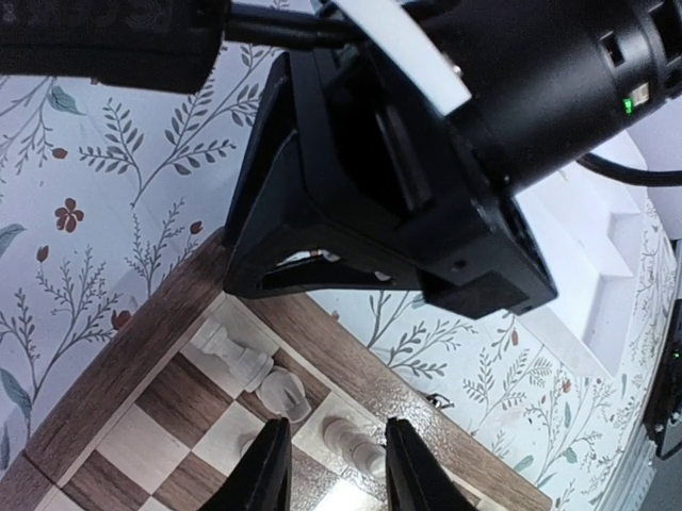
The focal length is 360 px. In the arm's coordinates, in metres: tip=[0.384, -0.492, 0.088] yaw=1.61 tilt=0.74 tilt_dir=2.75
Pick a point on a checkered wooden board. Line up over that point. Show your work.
Checkered wooden board: pixel (168, 452)
Where the gripper would land: (299, 404)
Gap right in the image ≈ -0.053 m
Gap up in the image ≈ -0.025 m
Image right, in the arm's axes = (cos(yaw), sin(yaw)) = (cos(1.61), sin(1.61)) = (-0.039, 0.999)
Image up, in the arm's axes = (-sin(yaw), cos(yaw)) = (-0.999, -0.039)
Move = gap right × image right + gap up × image up = -0.053 × (-0.039, 0.999) + (-0.025) × (-0.999, -0.039) = (0.027, -0.052) m
New position = tip + move = (0.384, -0.492) + (0.027, -0.052) = (0.411, -0.544) m
Length of the move = √(0.027² + (-0.052)²) = 0.059 m
Lined up before moving (within 0.02 m)? 0.059 ≥ 0.02, so no
